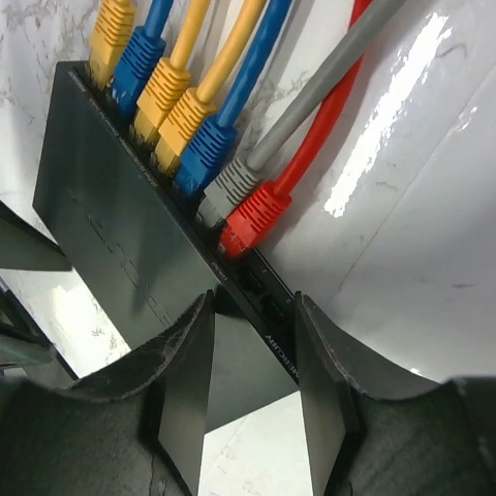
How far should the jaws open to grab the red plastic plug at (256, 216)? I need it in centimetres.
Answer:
1.3 cm.
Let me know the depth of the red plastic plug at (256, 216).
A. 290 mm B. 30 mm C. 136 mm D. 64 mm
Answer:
C
